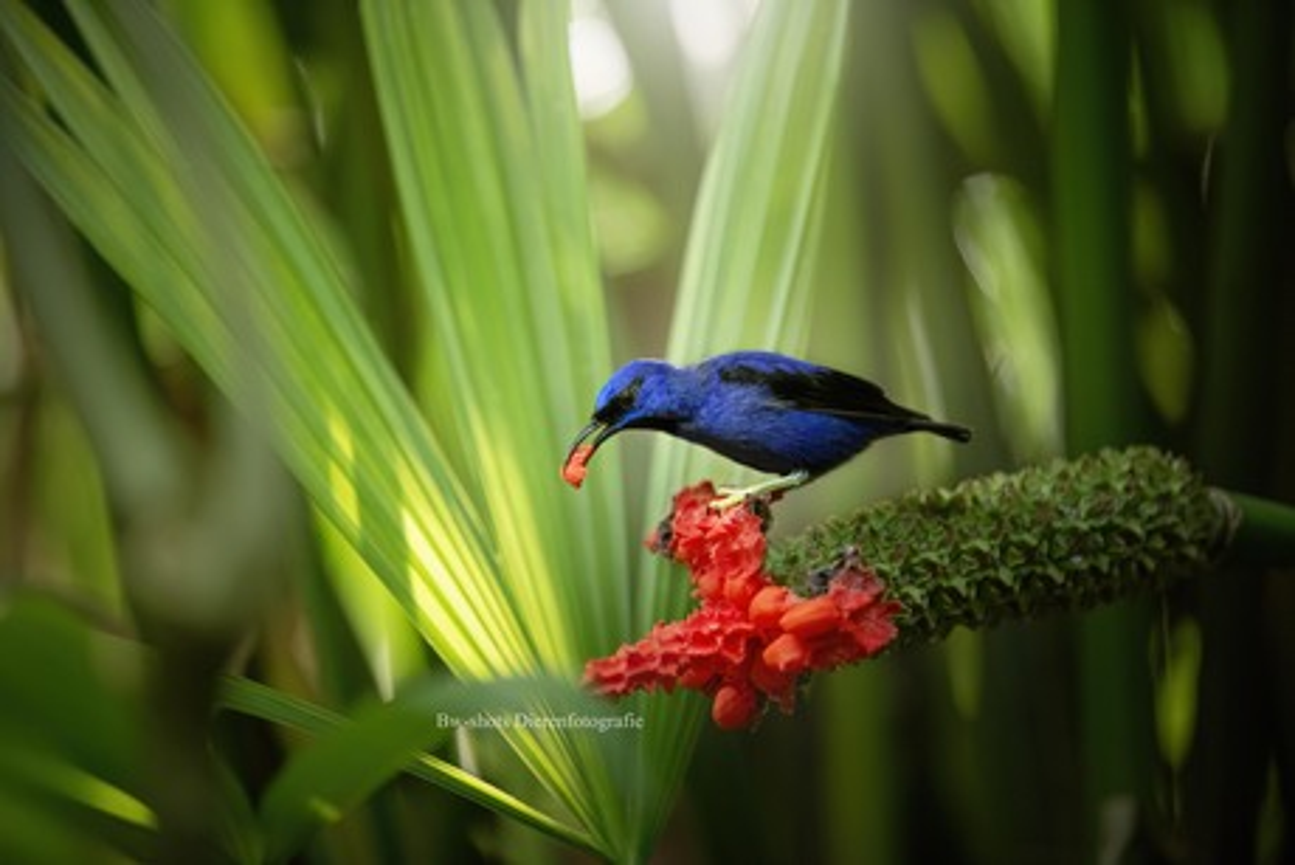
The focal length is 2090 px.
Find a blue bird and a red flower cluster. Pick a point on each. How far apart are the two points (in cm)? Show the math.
Blue bird: at (753, 415), depth ≈ 56.3 cm
Red flower cluster: at (744, 621), depth ≈ 52.9 cm
Offset in the image plane ≈ 5.2 cm
Depth offset = 56.3 - 52.9 = 3.4 cm
Distance = sqrt(offset in the image plane^2 + depth offset^2) = sqrt(5.2^2 + 3.4^2) = 6.2 cm
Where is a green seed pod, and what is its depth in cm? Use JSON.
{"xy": [1028, 539], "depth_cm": 51.7}
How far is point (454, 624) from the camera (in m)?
0.552
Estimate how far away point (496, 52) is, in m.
0.575
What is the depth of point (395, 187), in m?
0.572
